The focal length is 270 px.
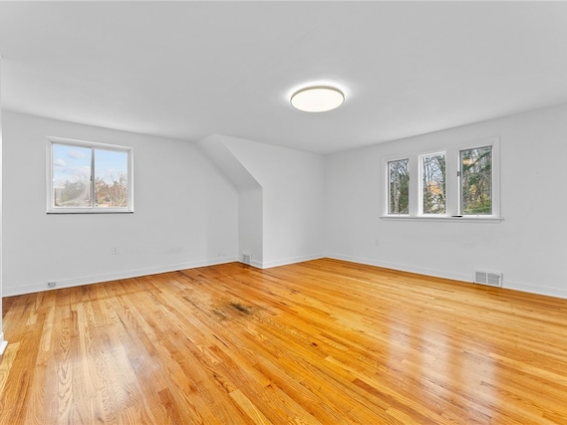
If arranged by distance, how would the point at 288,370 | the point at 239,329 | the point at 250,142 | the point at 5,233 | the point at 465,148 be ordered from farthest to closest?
the point at 250,142 → the point at 465,148 → the point at 5,233 → the point at 239,329 → the point at 288,370

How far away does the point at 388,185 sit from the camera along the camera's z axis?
16.8 ft

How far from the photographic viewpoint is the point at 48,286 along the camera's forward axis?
3.66 m

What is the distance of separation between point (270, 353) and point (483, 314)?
7.50ft

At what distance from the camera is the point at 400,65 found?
92.3 inches

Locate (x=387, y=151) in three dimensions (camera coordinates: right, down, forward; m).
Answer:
(1.94, -1.14, 5.03)

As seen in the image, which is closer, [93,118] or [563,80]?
[563,80]

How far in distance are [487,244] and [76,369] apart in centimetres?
481

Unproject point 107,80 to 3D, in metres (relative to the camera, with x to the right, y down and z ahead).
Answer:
(-1.70, -1.28, 2.60)

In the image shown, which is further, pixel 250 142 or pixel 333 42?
pixel 250 142

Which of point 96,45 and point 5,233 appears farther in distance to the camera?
point 5,233

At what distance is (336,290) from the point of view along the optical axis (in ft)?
12.0

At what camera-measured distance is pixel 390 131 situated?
432cm

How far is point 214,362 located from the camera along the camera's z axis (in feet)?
6.35

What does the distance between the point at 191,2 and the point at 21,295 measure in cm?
406

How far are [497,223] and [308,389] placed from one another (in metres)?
3.66

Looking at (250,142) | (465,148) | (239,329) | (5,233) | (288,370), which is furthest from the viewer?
(250,142)

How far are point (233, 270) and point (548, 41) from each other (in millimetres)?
4651

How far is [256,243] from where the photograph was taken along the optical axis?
519cm

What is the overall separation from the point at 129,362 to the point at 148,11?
2388 mm

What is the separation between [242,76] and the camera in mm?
2551

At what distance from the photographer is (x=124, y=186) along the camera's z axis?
4.42m

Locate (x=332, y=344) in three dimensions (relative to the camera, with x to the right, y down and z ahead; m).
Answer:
(0.40, 1.07, 2.19)
